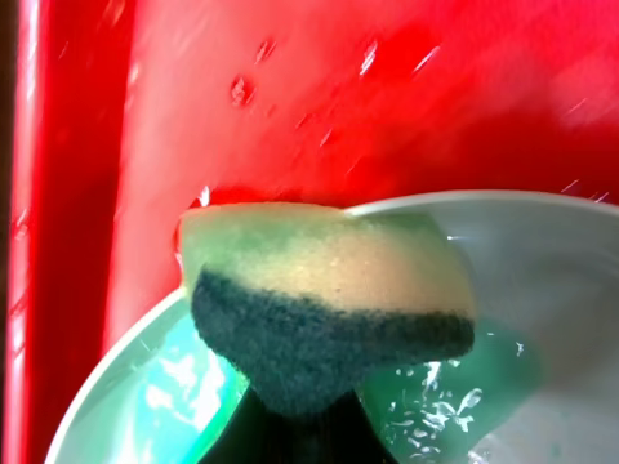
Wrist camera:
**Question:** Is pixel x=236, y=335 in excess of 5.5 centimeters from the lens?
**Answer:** yes

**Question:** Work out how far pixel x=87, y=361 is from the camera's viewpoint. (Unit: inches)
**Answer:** 3.9

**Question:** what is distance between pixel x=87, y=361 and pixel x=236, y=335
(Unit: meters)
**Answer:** 0.049

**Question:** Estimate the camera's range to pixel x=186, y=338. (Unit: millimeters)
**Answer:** 97

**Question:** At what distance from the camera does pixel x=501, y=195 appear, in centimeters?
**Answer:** 9.2

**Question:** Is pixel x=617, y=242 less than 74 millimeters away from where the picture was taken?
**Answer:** no

